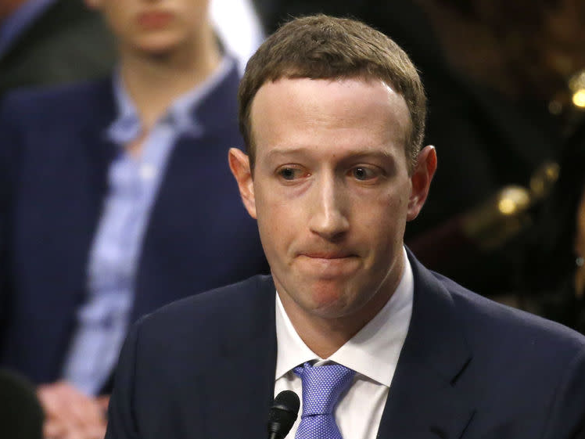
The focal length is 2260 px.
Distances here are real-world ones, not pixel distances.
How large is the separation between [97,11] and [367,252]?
5.37 metres

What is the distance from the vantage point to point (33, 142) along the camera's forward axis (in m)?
6.28

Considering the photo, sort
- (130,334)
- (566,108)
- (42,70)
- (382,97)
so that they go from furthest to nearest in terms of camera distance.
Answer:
(42,70), (566,108), (130,334), (382,97)

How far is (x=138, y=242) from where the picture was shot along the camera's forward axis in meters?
5.96

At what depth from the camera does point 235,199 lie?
5.86 m

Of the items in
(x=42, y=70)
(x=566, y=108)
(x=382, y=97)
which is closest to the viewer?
(x=382, y=97)

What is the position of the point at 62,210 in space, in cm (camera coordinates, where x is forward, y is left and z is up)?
(612, 62, 3)

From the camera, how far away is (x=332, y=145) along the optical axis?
3.11 meters

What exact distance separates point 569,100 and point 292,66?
232cm

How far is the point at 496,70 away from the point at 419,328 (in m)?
4.67

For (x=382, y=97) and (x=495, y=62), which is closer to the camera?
(x=382, y=97)

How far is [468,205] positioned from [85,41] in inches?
64.5

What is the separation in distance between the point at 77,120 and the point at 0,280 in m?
0.50

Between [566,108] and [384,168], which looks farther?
[566,108]

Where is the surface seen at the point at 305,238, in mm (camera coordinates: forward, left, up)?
(3158, -18, -26)

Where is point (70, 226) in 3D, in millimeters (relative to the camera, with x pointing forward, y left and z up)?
(6078, 596, -19)

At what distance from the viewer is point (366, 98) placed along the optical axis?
3.13 metres

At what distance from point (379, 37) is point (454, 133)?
454cm

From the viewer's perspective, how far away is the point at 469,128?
790 centimetres

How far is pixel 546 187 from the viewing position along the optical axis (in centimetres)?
602

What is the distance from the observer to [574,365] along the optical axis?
323 cm

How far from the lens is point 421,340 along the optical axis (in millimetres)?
3463

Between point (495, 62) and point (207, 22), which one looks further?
point (495, 62)
